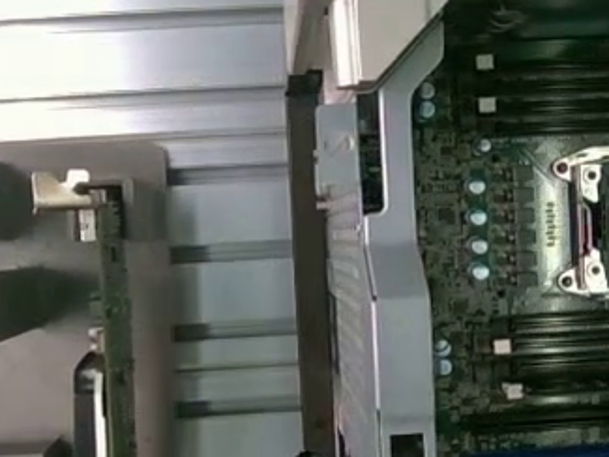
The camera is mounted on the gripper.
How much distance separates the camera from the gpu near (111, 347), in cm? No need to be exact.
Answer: 30 cm
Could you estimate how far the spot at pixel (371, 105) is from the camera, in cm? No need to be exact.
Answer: 23 cm
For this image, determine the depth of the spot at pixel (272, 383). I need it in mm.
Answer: 377 mm
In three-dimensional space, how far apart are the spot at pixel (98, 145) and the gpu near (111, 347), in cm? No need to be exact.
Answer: 12 cm
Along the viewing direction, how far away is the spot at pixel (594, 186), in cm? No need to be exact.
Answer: 36 cm
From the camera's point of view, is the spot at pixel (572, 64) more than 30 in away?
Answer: nope
